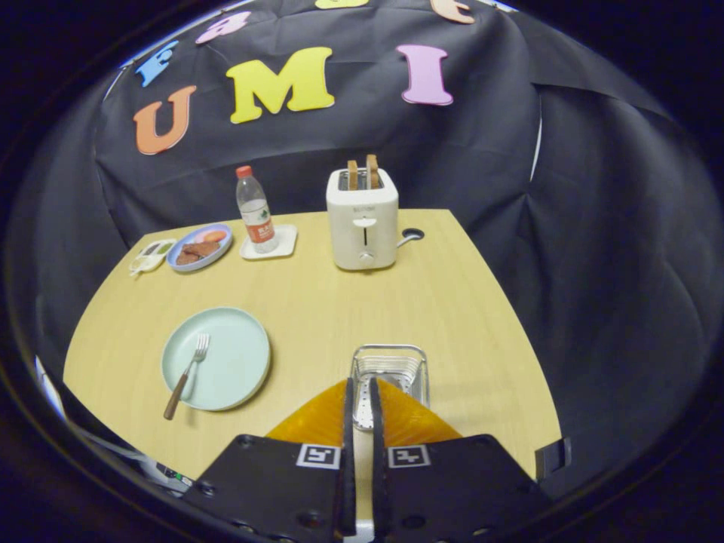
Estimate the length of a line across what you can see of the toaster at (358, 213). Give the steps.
Actual size ≈ 11.8 cm
Edge pixels: (329, 217), (398, 209)
Size in the image = √((398 - 329)² + (217 - 209)²) = 69 px
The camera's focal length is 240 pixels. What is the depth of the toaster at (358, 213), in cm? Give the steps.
Depth = focal length · actual size / size in the image = 240 · 11.8 / 69 = 41.0 cm
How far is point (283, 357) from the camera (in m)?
0.325
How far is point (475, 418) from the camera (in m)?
0.233
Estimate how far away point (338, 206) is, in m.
0.385
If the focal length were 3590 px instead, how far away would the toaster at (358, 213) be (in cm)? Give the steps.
Depth = focal length · actual size / size in the image = 3590 · 11.8 / 69 = 613.9 cm
